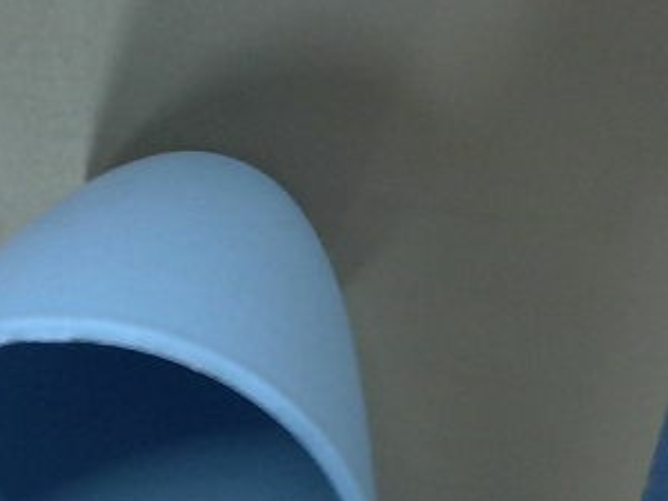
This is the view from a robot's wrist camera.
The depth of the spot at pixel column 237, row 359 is 12.7 centimetres.
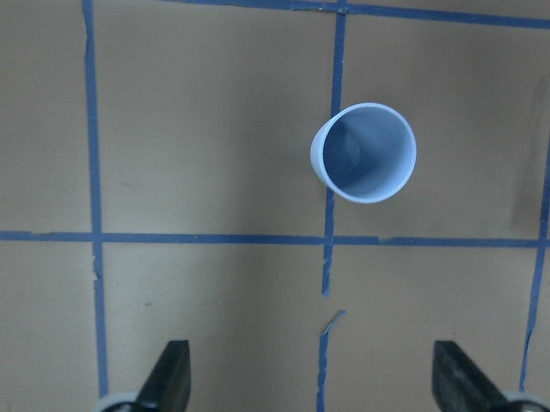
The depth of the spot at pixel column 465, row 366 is 12.4 centimetres.
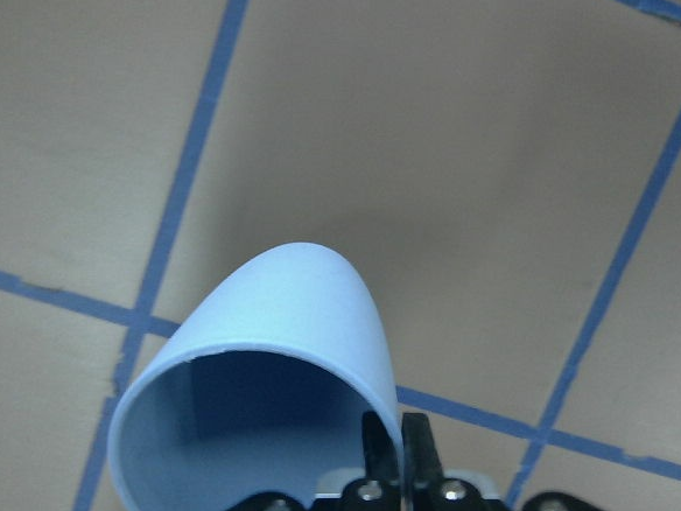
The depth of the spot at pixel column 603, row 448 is 32.1 centimetres.
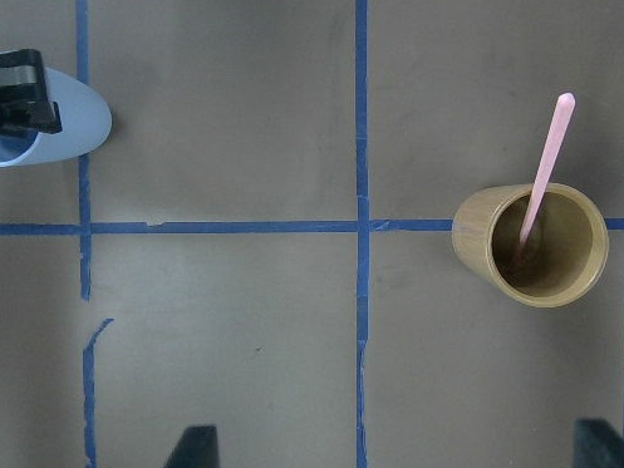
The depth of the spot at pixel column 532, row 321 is 50.5 centimetres.
